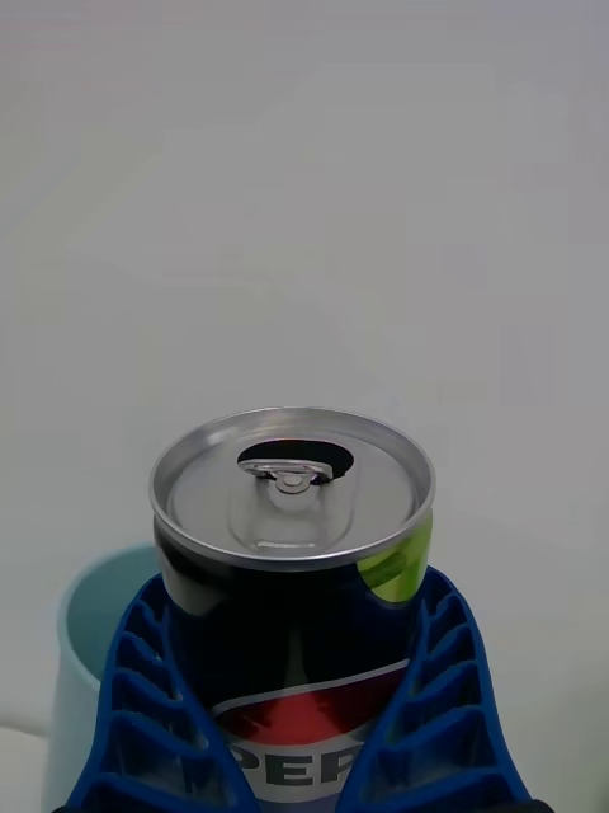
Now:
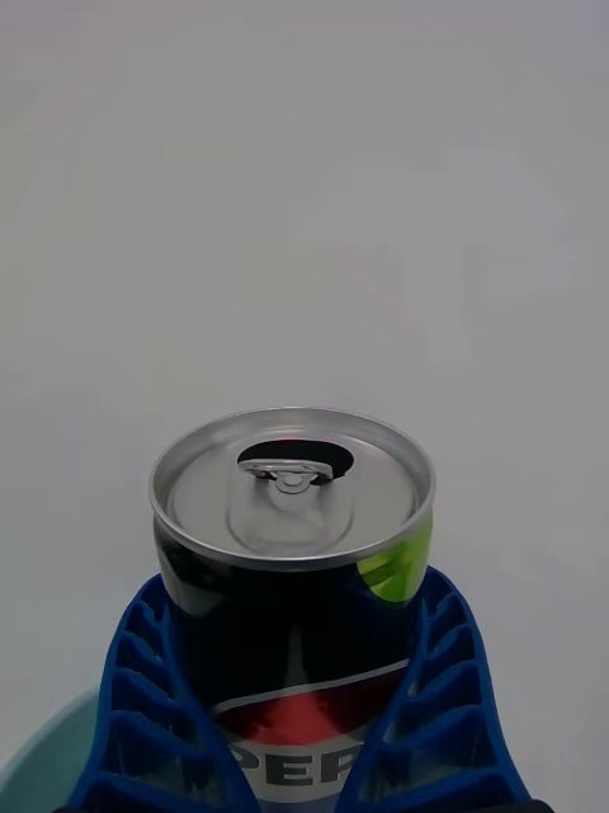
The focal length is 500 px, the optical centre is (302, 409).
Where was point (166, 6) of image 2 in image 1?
[253, 127]
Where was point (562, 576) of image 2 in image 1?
[440, 507]
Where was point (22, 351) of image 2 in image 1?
[108, 314]
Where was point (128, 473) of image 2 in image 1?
[166, 409]
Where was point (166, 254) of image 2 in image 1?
[224, 269]
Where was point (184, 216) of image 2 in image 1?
[240, 248]
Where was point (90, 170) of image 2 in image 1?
[185, 209]
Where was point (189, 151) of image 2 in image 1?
[251, 211]
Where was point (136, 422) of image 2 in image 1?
[180, 375]
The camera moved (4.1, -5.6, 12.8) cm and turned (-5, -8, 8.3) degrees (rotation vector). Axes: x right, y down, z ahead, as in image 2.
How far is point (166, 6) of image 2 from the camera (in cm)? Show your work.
Same point in image 1: (253, 127)
Lens distortion: small
With the camera's turn undone = (253, 127) rotated by (5, 8, -8.3) degrees = (277, 75)
Parallax in x = 277 - 166 = 111 px
Pixels from centre = 277 - 302 = -25 px
Depth = (focal length * move right - pixels from centre * move ahead) / parallax = (500 * 4.1 - (-25) * 12.8) / 111 = (2050 - (-320)) / 111 = 2370 / 111 = 21.4 cm
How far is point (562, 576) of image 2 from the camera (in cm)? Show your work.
Same point in image 1: (440, 507)
Lens distortion: small
With the camera's turn undone = (440, 507) rotated by (5, 8, -8.3) degrees = (527, 439)
Parallax in y = 439 - 576 = -137 px
Pixels from centre = 439 - 409 = 30 px
Depth = (focal length * move down - pixels from centre * move ahead) / parallax = (500 * (-5.6) - 30 * 12.8) / (-137) = (-2800 - 384) / (-137) = -3184 / (-137) = 23.2 cm
